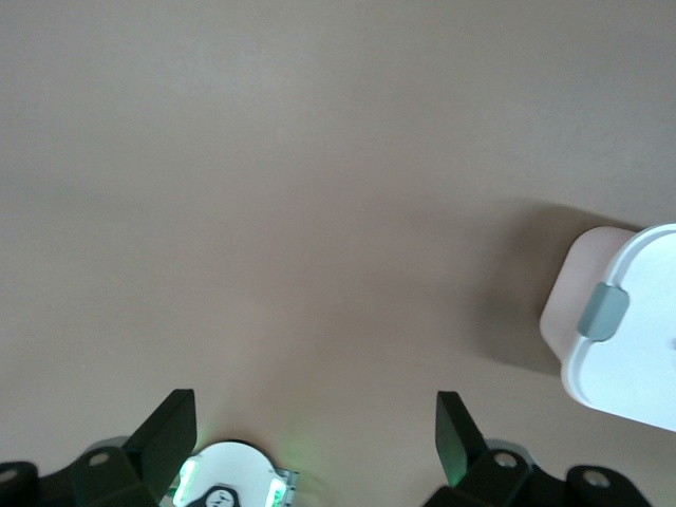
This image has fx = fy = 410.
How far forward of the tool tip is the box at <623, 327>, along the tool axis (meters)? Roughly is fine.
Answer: Approximately 0.30 meters.
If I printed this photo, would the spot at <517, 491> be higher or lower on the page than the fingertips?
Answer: Lower.
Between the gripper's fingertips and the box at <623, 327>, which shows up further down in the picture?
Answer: The gripper's fingertips.
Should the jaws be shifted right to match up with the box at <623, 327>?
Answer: Yes
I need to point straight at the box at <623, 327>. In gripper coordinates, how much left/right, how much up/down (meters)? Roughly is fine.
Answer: Right by 0.33 meters, then down by 0.04 meters.
